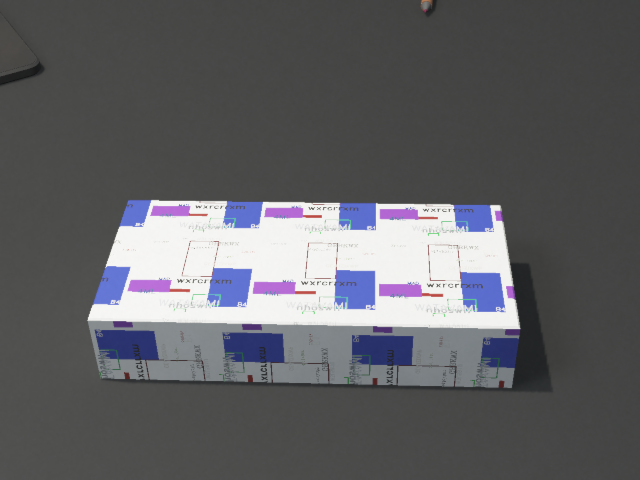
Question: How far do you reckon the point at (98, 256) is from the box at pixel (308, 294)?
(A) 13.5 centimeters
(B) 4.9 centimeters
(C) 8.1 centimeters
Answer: A

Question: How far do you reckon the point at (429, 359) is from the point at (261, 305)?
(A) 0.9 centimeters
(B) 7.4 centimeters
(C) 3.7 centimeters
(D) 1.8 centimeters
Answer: B

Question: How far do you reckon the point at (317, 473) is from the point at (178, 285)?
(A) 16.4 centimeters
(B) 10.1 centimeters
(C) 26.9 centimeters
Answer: B

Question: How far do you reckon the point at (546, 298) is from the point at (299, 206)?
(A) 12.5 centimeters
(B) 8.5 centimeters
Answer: A

